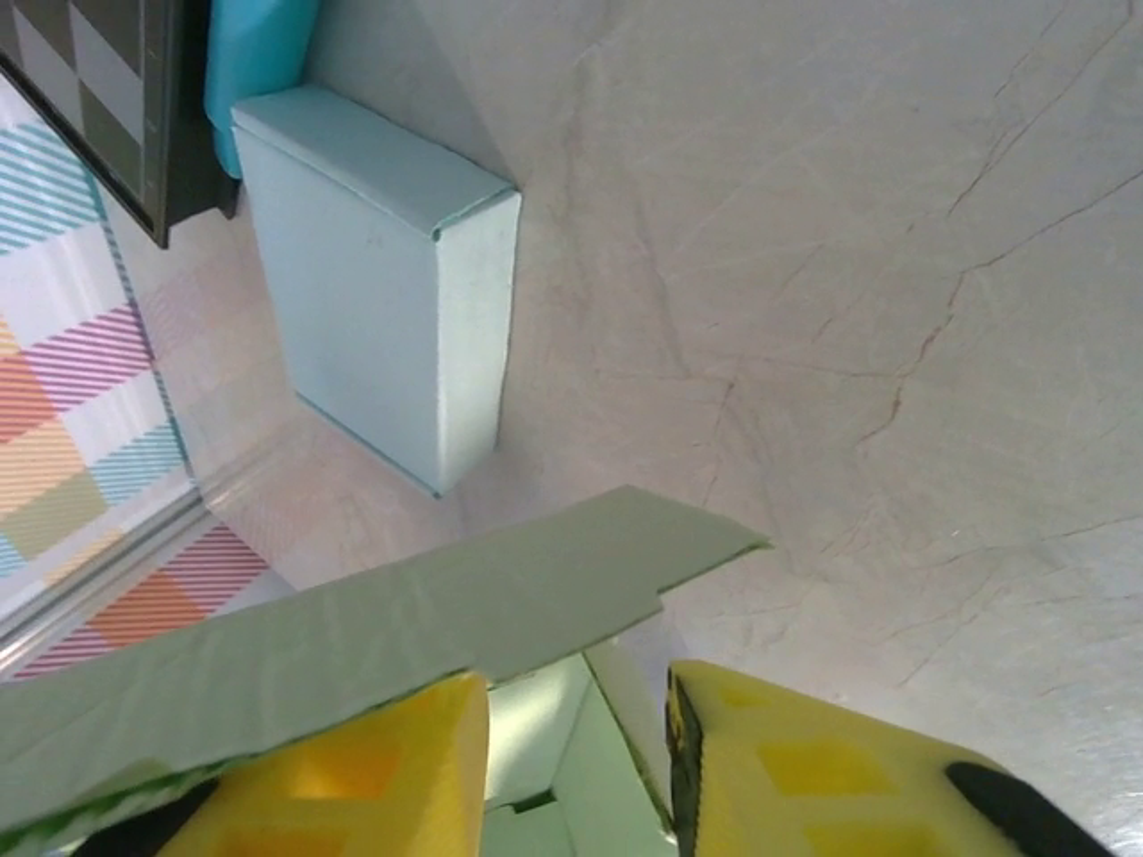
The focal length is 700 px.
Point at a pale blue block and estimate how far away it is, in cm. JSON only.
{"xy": [386, 236], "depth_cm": 24.1}
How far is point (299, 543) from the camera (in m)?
0.674
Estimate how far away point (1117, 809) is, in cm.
25.0
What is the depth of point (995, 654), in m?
0.241
